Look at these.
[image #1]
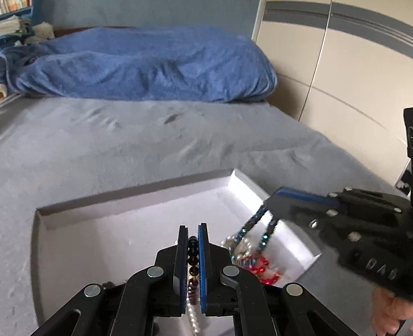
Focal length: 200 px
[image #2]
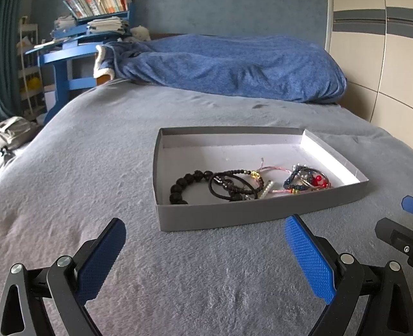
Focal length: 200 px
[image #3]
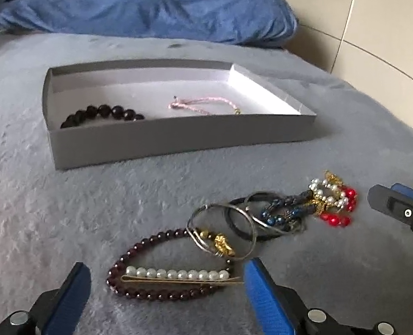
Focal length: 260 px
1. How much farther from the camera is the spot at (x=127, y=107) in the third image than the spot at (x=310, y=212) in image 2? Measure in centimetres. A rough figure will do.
7 cm
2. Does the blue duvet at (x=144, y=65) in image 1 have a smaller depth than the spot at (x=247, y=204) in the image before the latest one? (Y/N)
N
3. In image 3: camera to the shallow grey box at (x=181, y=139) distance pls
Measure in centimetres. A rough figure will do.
22 cm
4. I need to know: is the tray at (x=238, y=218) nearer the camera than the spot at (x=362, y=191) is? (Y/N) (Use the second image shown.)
Y
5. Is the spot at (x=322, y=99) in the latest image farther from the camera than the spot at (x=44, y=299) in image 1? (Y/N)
Y
